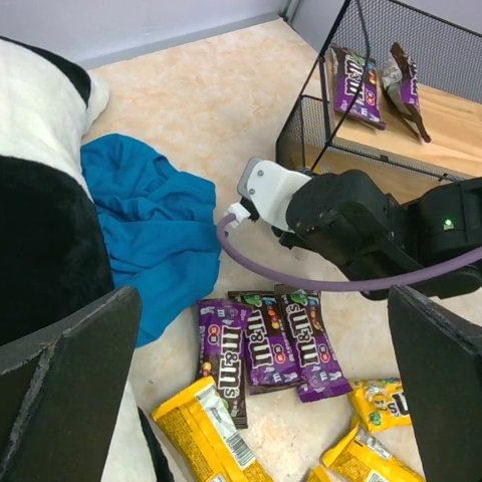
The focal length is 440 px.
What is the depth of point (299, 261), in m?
0.569
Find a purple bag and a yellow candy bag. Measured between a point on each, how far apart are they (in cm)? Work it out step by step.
Purple bag: pixel (325, 382), depth ≈ 47.9 cm
Yellow candy bag: pixel (379, 401), depth ≈ 48.2 cm
Gap across the image ≈ 6.4 cm
Depth gap = 48.2 − 47.9 = 0.3 cm
Total distance = √(gap across the image² + depth gap²) = √(6.4² + 0.3²) = 6.4 cm
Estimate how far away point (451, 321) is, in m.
0.109
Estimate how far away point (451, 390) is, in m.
0.102
